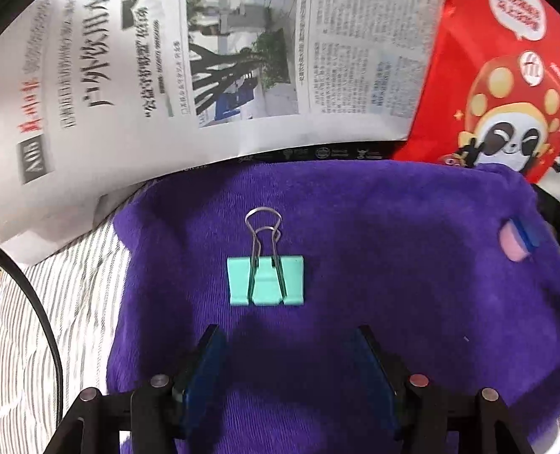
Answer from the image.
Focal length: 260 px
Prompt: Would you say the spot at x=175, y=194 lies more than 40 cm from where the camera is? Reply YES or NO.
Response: NO

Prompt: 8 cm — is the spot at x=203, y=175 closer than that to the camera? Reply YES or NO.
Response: NO

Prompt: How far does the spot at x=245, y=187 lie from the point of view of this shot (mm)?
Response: 163 mm

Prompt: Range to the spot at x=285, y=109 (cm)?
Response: 14.4 cm

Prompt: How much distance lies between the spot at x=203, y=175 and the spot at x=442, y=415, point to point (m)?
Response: 0.171 m

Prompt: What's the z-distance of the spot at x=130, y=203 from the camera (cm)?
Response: 15.2 cm

